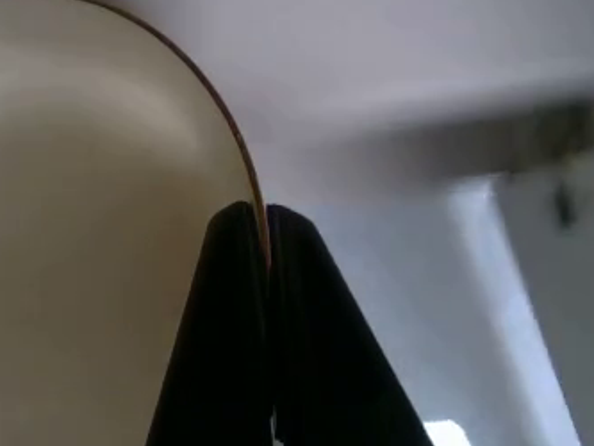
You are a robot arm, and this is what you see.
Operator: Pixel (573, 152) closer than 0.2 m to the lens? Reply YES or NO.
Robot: NO.
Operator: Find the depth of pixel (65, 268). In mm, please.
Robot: About 142 mm.
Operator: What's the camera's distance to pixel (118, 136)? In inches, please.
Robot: About 5.6 in.
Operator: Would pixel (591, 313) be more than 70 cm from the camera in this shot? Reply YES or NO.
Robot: NO.
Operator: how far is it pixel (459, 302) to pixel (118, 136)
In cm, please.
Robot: About 45.2 cm.
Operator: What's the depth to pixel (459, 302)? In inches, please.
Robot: About 21.4 in.
